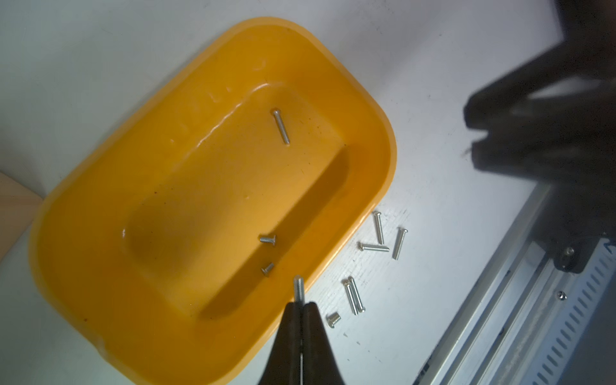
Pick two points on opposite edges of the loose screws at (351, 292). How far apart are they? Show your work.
Physical size ≈ 3.6 cm
Edges: (347, 278), (359, 313)
Size in pixels = √((359 − 347)² + (313 − 278)²) = 37 px
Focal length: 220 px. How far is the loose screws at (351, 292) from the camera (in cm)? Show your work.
Distance from the camera = focal length × physical size / size in pixels = 220 × 3.6 / 37 = 21.4 cm
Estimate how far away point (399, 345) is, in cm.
22.9
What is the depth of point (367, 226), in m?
0.23
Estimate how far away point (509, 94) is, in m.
0.07
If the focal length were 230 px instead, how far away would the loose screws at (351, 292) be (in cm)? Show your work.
Distance from the camera = focal length × physical size / size in pixels = 230 × 3.6 / 37 = 22.4 cm
